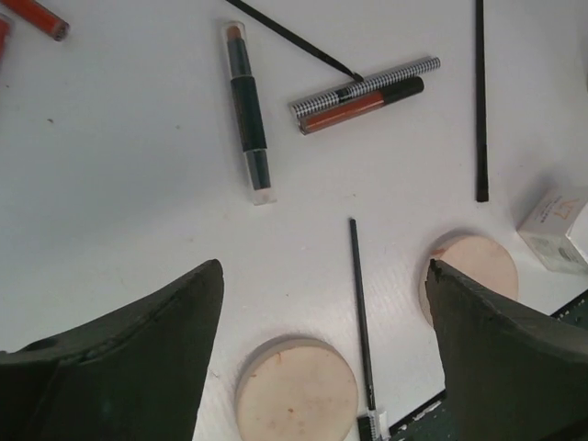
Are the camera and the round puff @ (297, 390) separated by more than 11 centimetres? yes
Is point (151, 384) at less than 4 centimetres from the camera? no
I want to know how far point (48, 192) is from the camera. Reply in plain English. I'd say 25.1 centimetres.
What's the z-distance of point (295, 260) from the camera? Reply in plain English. It's roughly 28.7 centimetres from the lens.
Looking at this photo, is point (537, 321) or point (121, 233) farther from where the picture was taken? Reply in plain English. Point (121, 233) sits farther back.
